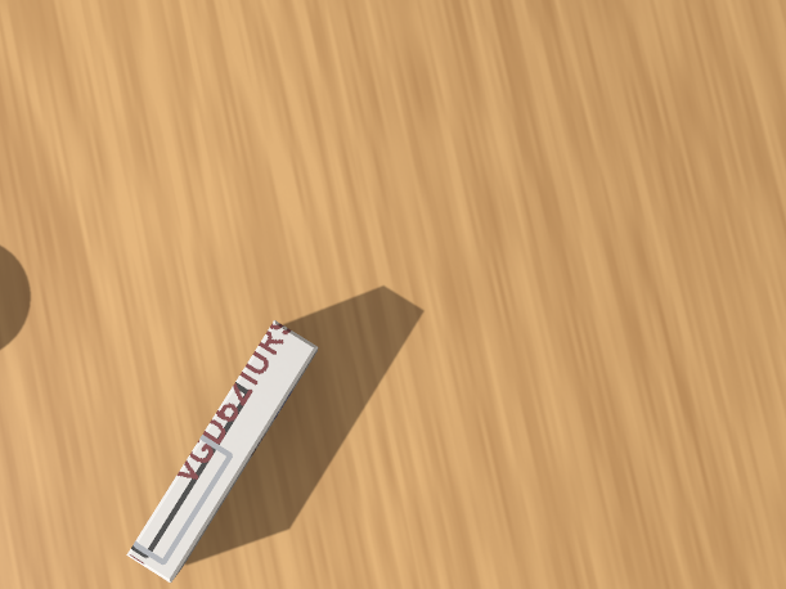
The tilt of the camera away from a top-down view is 7°.
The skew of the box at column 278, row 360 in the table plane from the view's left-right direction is 58°.
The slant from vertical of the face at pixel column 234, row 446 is 90°.
